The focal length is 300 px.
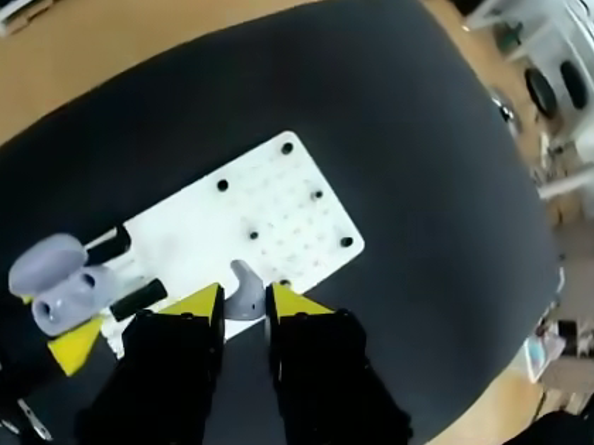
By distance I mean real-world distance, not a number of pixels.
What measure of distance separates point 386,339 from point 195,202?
0.895ft

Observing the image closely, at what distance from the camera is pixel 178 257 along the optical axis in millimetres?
288

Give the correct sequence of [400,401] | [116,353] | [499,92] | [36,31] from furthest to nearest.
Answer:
1. [499,92]
2. [36,31]
3. [400,401]
4. [116,353]

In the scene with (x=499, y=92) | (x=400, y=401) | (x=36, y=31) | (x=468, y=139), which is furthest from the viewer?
(x=499, y=92)

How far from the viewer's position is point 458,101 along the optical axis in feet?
1.318

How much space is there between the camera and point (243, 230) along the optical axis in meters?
0.305

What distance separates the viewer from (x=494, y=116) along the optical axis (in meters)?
0.421

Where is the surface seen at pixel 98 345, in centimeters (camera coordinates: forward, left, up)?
(26.0, 21.1, -14.8)

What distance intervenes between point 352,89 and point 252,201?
198 mm

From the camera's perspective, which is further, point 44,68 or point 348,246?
point 44,68

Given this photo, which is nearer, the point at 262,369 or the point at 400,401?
the point at 262,369

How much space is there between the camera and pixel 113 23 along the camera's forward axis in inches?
39.85

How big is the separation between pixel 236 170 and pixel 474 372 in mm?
456

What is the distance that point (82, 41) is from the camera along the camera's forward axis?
3.179ft

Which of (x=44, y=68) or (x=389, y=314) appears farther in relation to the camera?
(x=44, y=68)

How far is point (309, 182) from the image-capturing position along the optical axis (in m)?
0.326

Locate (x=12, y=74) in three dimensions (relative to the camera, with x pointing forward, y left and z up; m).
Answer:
(0.858, 1.450, 0.714)

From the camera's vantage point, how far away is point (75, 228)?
0.270m

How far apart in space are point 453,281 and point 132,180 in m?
0.419

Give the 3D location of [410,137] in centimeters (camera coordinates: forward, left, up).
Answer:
(37.0, -15.5, 10.7)

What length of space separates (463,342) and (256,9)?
151.0 centimetres

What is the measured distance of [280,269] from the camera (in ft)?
1.016

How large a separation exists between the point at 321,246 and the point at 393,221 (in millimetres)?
98
